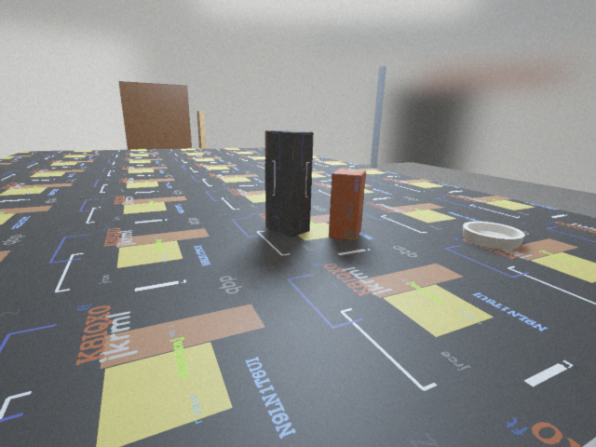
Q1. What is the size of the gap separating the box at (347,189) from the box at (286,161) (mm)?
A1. 21

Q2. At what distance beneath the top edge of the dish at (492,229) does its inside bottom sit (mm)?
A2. 8

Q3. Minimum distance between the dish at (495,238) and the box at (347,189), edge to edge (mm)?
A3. 98

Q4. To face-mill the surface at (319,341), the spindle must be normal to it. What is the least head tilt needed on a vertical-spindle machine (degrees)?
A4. 0

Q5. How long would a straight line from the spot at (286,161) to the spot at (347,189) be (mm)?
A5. 61

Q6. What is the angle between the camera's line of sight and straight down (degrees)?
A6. 72

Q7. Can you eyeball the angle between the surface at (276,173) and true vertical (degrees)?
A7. 0

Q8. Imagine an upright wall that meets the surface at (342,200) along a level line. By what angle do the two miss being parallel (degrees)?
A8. 0

